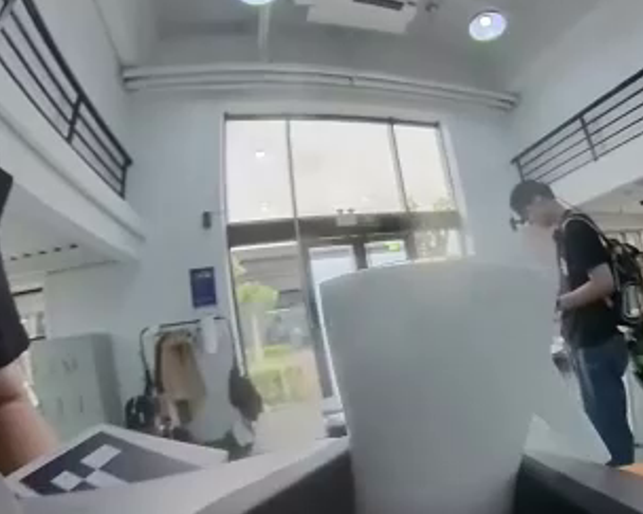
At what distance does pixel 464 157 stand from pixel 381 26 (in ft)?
8.803

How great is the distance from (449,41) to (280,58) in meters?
3.084

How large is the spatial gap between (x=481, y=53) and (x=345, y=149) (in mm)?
3439

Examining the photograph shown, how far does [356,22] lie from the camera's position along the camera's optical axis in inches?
167.83

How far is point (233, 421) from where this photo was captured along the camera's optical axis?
403.6 cm

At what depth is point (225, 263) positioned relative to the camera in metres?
4.564

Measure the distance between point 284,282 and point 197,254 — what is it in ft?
4.126

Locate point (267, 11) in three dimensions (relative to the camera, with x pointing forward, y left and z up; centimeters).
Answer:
(401.2, 94.2, 332.1)

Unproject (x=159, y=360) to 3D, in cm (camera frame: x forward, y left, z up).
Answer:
(383.7, 201.4, -119.4)

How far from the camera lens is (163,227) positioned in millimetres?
4523

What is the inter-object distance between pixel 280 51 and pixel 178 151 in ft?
7.058

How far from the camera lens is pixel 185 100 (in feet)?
16.220

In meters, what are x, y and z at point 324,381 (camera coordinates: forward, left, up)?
(4.614, 0.017, -1.835)

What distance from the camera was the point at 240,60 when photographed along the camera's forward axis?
191.38 inches

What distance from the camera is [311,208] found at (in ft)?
16.850

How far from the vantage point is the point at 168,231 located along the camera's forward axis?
4525 mm

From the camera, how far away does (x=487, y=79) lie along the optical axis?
17.814 feet

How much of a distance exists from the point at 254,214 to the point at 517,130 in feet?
16.995
